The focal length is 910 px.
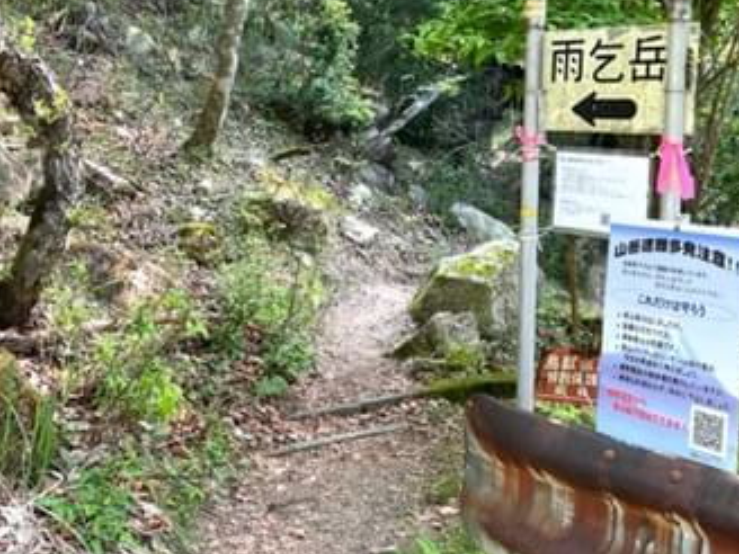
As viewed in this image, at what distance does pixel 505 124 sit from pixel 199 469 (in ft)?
35.5

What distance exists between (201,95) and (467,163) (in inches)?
181

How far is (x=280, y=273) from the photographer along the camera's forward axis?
8.75m

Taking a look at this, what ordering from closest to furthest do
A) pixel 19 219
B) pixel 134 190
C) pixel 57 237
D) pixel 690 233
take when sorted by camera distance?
1. pixel 690 233
2. pixel 57 237
3. pixel 19 219
4. pixel 134 190

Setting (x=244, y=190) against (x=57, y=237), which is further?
(x=244, y=190)

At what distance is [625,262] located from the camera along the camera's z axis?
287 centimetres

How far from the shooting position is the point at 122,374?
5.46 m

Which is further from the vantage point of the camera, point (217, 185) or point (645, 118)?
point (217, 185)

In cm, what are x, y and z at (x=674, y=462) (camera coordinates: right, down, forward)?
(90, 55, 280)

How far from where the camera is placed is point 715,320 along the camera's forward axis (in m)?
2.66

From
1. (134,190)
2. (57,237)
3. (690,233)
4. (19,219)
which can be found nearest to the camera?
(690,233)

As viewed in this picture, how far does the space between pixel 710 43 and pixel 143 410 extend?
449 cm

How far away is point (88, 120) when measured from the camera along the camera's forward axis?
392 inches

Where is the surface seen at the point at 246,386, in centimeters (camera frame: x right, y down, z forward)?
(-91, 80, 674)

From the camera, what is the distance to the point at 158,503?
4.84 meters

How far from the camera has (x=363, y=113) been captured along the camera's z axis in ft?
45.5

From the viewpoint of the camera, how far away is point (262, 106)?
13711 mm

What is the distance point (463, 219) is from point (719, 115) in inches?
284

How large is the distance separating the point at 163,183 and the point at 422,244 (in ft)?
15.0

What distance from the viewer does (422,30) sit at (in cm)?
576

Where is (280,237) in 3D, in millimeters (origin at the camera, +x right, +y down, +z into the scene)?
(-994, -444, 10072)

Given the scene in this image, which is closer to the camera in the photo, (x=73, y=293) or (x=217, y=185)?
(x=73, y=293)

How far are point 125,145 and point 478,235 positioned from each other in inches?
226
